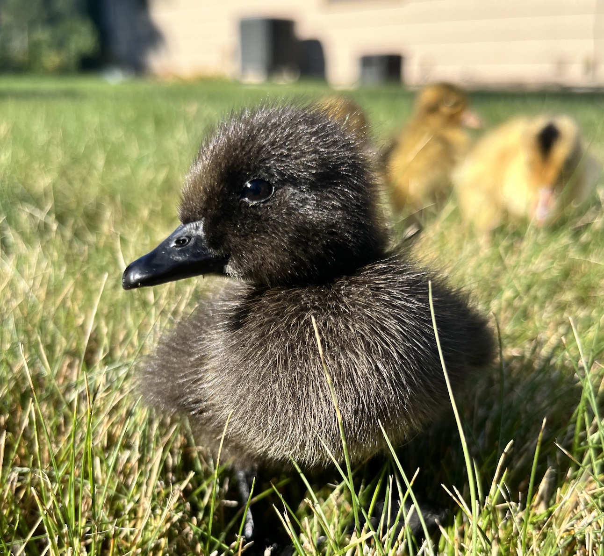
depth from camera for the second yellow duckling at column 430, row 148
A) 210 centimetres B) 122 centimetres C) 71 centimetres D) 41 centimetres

C

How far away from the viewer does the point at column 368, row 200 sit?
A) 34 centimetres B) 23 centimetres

A

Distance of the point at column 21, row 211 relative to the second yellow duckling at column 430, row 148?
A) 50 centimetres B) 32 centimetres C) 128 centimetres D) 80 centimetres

B

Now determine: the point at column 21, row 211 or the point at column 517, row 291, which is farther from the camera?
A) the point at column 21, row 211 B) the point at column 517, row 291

A

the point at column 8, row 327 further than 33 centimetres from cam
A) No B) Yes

B

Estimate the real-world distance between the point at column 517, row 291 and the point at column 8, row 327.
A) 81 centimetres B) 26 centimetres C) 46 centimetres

B

